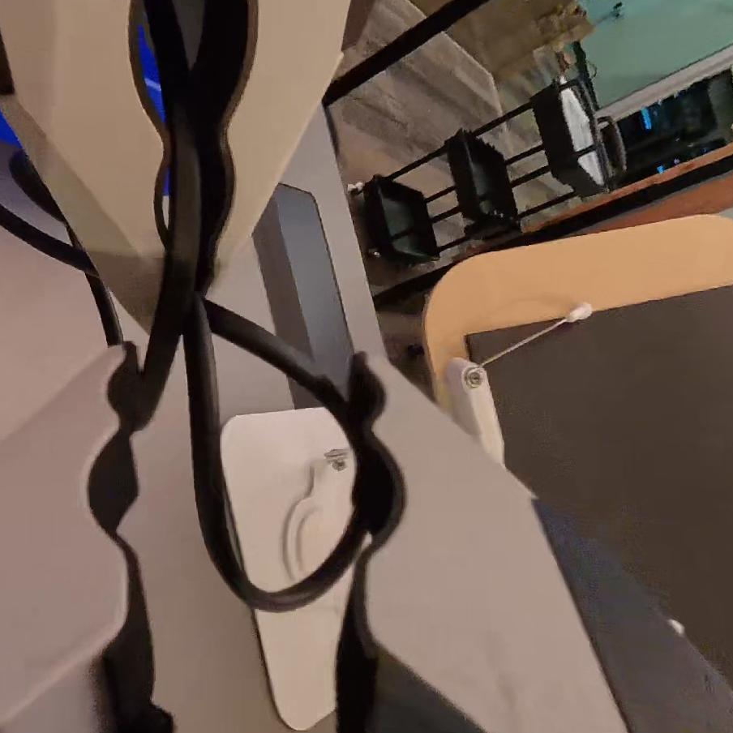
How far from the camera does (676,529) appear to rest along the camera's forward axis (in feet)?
1.386

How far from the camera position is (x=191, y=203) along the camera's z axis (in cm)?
12.3

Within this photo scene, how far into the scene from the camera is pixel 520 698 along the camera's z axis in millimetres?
68

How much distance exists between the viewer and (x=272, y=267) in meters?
0.571

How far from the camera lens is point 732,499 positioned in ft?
1.439

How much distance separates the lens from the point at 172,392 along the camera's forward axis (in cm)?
42.5

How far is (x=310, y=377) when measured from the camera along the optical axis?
14.0cm
